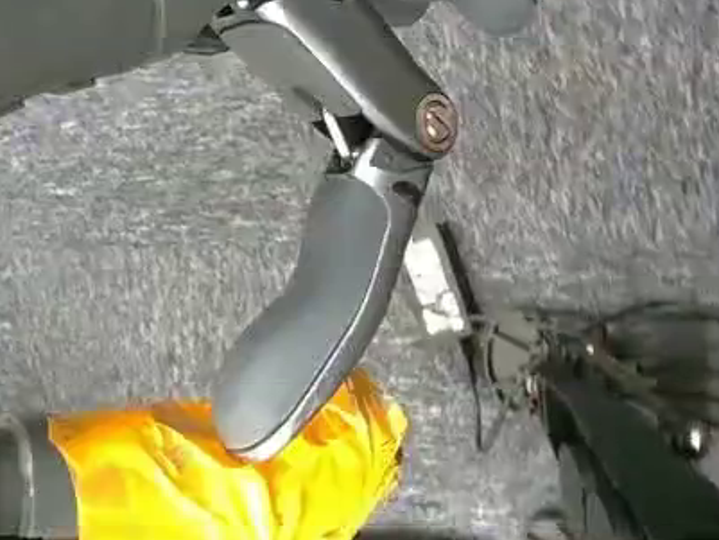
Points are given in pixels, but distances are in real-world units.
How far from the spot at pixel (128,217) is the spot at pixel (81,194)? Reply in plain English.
My estimate is 8.3 cm.
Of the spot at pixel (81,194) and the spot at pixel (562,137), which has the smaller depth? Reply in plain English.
That's the spot at pixel (562,137).
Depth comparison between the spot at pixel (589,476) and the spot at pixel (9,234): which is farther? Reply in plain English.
The spot at pixel (9,234) is deeper.
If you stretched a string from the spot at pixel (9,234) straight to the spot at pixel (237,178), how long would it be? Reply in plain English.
approx 39.9 cm
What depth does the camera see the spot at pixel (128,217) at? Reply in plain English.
Looks like 95.2 cm.
